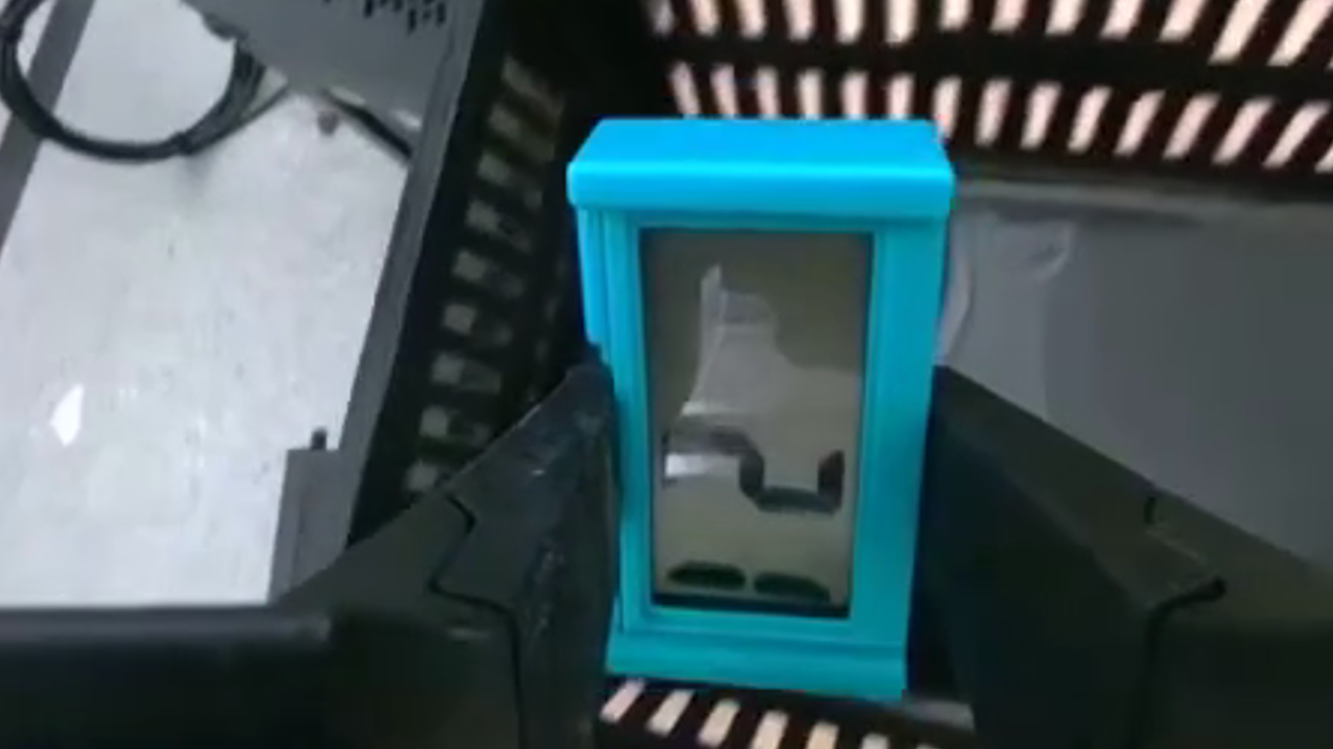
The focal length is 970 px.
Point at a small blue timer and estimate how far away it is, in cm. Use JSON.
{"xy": [759, 223], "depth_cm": 8.9}
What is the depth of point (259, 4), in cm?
55.9
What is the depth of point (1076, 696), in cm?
6.9
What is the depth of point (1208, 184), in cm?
14.6
